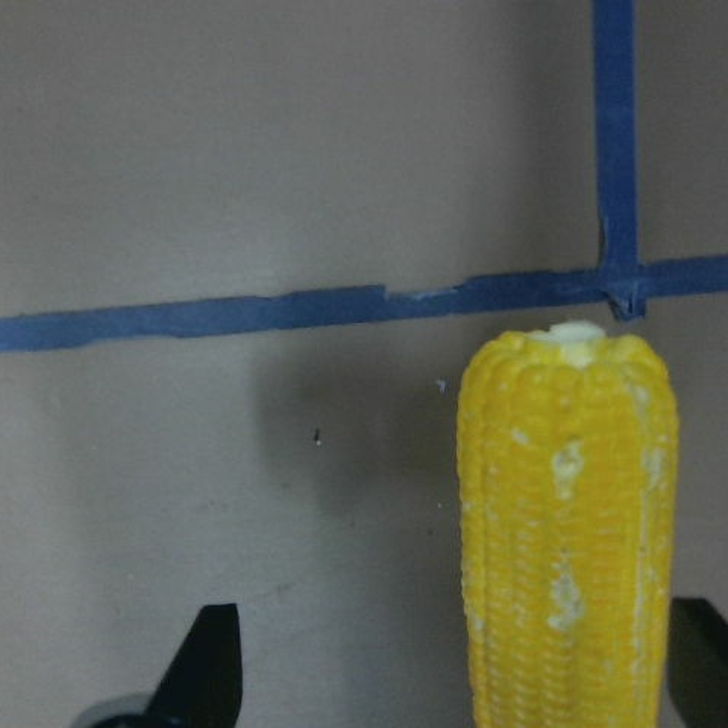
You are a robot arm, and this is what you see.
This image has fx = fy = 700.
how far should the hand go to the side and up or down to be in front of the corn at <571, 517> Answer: right: 2.0 centimeters, up: 3.3 centimeters
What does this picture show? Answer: A yellow ear of corn with pale worn patches lies on a grayish-brown surface marked with strips of blue tape, with dark gripper tips at the lower edges.
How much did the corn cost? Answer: The photo doesn't show its price, so I can't tell.
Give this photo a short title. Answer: Yellow corn near blue tape
